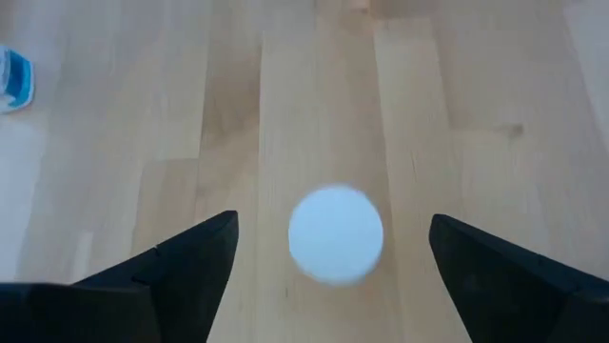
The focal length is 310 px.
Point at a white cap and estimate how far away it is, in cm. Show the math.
Location: (335, 234)
Opposite edges: (336, 185), (336, 285)
Size in the image = 285 - 185 = 100 px
Physical size ~ 4.6 cm
Depth = focal length * physical size / size in the image = 310 * 4.6 / 100 = 14.3 cm
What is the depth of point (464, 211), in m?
0.201
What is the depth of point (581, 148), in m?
0.201
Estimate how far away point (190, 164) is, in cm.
23.8
